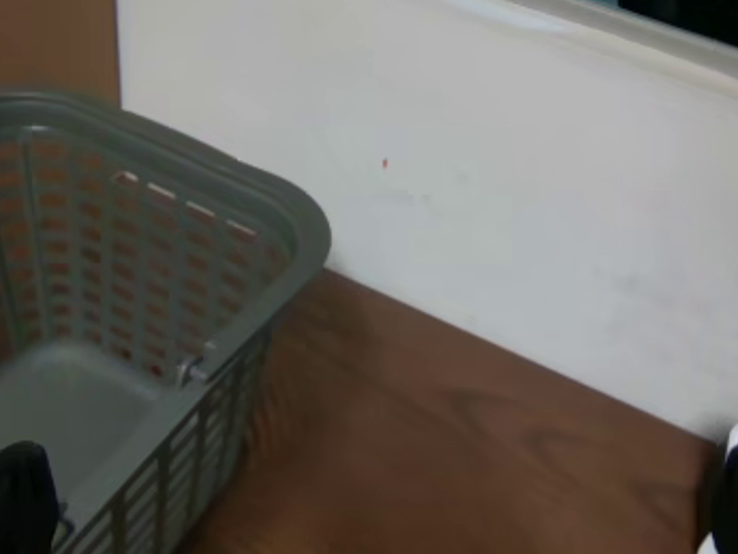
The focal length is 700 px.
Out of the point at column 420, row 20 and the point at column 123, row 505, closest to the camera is the point at column 123, row 505.
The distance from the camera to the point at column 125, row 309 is 61.2 centimetres.
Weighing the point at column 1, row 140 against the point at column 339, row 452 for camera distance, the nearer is the point at column 1, row 140.
